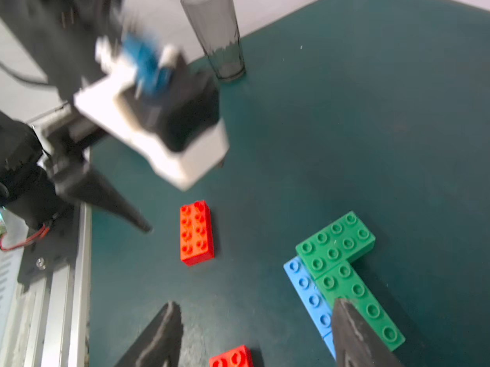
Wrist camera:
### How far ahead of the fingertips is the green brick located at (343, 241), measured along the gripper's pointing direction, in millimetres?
129 millimetres.

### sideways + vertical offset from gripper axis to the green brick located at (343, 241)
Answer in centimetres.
Right 8.9 centimetres, then down 7.7 centimetres.

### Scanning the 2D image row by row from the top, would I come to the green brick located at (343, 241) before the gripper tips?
Yes.

